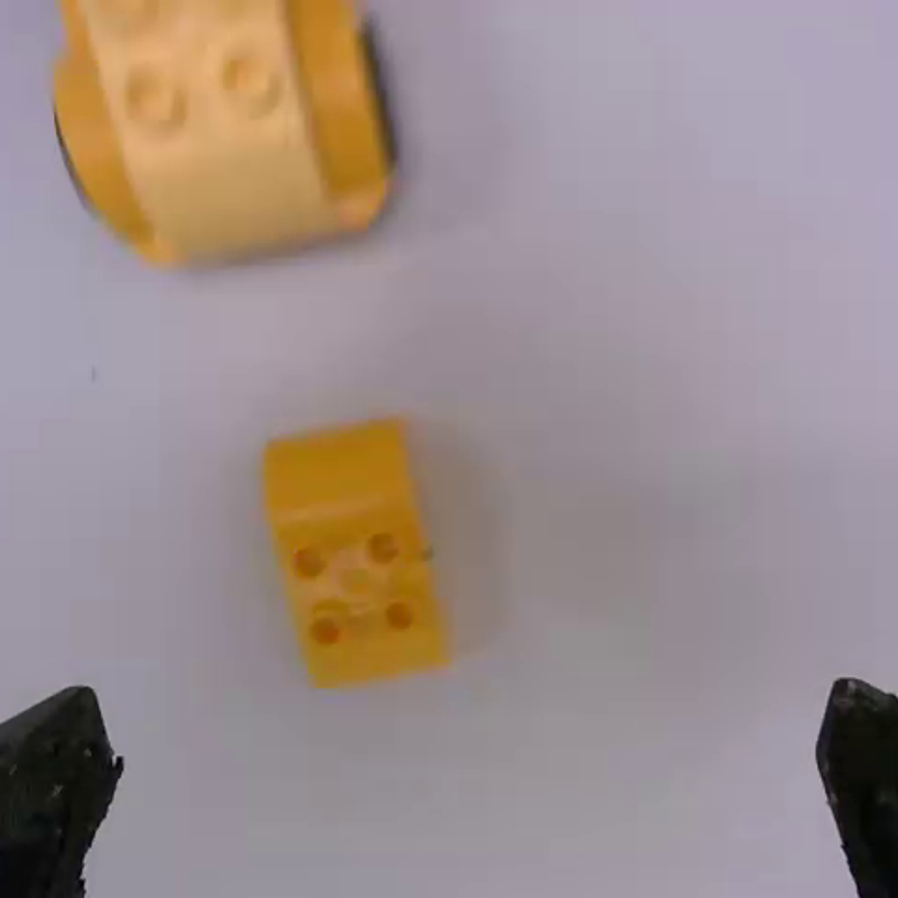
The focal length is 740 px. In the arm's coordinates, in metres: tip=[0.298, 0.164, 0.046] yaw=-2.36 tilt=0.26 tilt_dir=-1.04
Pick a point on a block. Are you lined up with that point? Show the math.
Block: at (358, 550)
Spot straight below the gripper: (442, 533)
Error right in the image ≈ -0.018 m
Error up in the image ≈ 0.004 m
Image right, in the arm's axes = (cos(yaw), sin(yaw)) = (cos(-2.36), sin(-2.36)) = (-0.710, -0.704)
Image up, in the arm's axes = (-sin(yaw), cos(yaw)) = (0.704, -0.710)
Move = error right × image right + error up × image up = -0.018 × (-0.710, -0.704) + 0.004 × (0.704, -0.710) = (0.016, 0.010) m
Goal = tip + move = (0.298, 0.164) + (0.016, 0.010) = (0.314, 0.174) m
Distance to move = √(0.016² + 0.010²) = 0.019 m
Lined up (within 0.02 m)? 0.019 < 0.02, so yes
